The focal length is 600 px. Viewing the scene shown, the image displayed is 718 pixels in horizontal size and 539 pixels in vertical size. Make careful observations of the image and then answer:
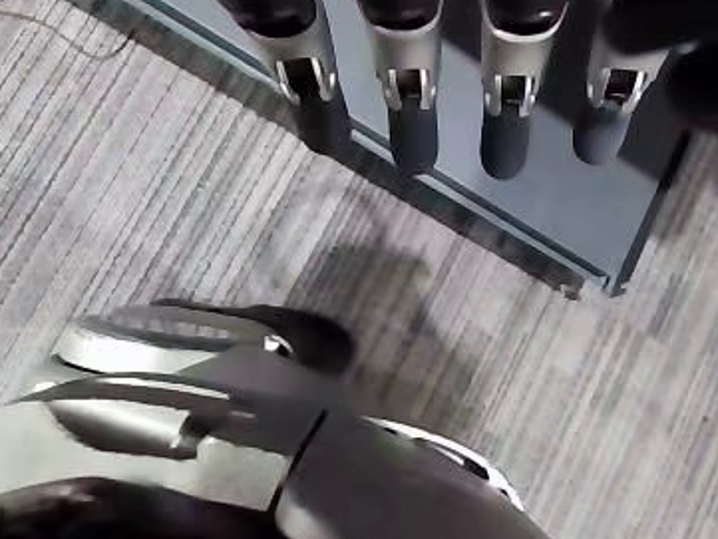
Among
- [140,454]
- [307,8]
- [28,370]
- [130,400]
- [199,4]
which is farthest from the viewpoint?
[28,370]

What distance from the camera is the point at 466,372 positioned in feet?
1.986

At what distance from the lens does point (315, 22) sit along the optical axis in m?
0.127

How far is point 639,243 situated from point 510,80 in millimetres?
404

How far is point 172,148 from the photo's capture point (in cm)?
59.9

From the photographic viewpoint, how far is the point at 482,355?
23.93 inches

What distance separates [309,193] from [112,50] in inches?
8.00

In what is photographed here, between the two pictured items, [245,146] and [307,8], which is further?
[245,146]

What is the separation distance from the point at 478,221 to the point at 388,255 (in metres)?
0.100

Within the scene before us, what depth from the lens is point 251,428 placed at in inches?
6.25

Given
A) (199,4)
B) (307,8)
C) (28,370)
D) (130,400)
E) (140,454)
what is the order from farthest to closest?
1. (28,370)
2. (199,4)
3. (130,400)
4. (140,454)
5. (307,8)

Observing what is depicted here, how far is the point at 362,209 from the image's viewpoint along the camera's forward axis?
0.608m

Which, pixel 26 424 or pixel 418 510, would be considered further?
pixel 26 424

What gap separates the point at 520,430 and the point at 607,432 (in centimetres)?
10.1

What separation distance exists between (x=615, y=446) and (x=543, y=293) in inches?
7.36

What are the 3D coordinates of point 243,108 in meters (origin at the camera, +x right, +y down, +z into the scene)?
(-0.101, -0.148, 0.605)

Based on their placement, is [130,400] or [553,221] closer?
[130,400]

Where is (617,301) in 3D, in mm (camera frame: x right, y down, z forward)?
(282, 34, 622)

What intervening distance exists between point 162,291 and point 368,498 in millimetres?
487

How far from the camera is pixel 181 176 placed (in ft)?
1.964

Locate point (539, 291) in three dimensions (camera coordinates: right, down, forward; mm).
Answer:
(191, 22, 616)

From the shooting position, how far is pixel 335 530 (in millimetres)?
131

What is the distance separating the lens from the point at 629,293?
62.4 cm
